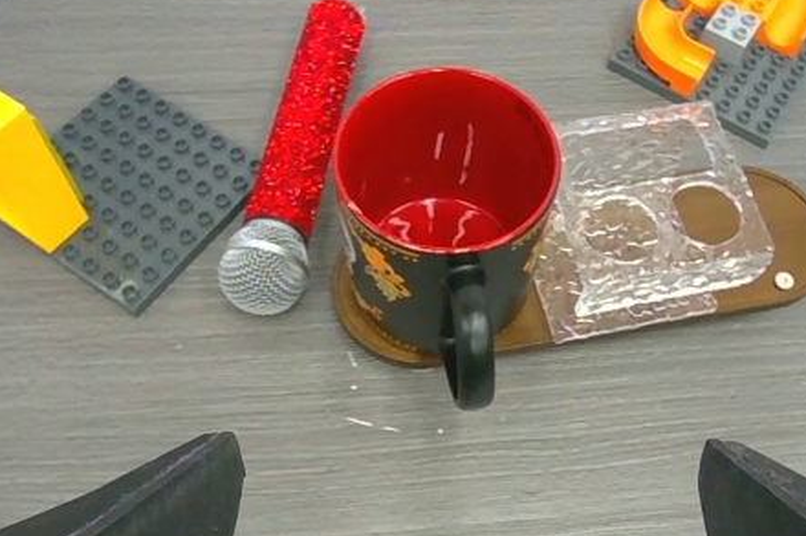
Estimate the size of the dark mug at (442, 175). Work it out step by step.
Physical size: about 14.4 cm
Edge pixels: (398, 345), (470, 71)
Size in the image = sqrt((470 - 398)^2 + (345 - 71)^2) = 283 px
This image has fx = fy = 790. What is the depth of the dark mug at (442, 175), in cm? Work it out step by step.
Distance = focal length * physical size / size in the image = 790 * 14.4 / 283 = 40.2 cm
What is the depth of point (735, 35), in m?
0.555
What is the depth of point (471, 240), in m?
0.459
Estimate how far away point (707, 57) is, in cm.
55.1
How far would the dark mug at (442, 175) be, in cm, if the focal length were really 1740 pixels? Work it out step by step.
Distance = focal length * physical size / size in the image = 1740 * 14.4 / 283 = 88.5 cm
